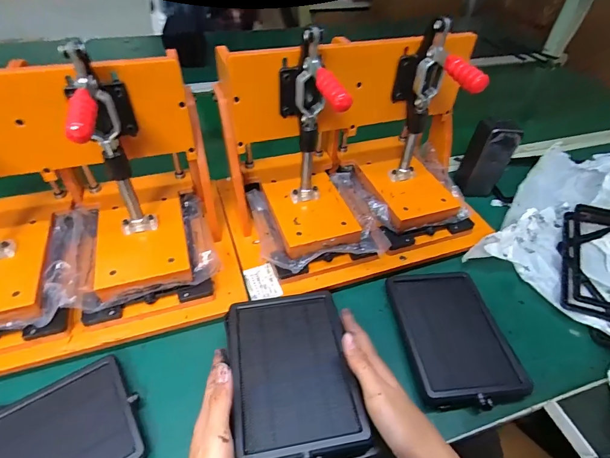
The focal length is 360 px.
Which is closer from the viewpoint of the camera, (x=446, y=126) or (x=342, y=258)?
(x=342, y=258)

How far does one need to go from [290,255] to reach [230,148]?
0.161 m

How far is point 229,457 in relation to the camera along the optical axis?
26.4 centimetres

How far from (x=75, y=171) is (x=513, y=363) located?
1.931 ft

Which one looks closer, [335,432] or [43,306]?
[335,432]

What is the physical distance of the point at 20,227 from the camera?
0.456 metres

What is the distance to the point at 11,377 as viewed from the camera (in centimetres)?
39.2

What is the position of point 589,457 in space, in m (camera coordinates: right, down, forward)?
(0.276, 0.222, 0.353)

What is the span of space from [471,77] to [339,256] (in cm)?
25.8

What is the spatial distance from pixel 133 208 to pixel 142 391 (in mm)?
208

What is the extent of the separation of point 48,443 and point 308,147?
411mm

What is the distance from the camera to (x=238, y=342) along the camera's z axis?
1.222 feet

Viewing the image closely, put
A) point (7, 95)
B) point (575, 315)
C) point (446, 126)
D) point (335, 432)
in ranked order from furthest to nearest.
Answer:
point (446, 126)
point (575, 315)
point (7, 95)
point (335, 432)

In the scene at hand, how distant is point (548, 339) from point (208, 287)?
426mm

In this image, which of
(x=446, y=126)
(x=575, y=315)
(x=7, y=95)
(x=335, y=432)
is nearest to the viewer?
(x=335, y=432)

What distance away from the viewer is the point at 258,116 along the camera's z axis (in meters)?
0.451

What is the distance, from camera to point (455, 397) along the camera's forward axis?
38.0 cm

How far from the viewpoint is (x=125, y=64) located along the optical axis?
36.7 cm

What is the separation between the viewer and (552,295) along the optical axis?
0.484 metres

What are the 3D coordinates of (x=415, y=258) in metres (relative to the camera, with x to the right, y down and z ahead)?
(0.156, 0.042, 0.514)

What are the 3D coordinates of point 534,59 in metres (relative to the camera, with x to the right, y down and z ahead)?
(0.713, -0.527, 1.131)

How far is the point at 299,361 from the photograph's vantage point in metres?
0.363

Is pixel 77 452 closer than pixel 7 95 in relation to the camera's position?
Yes
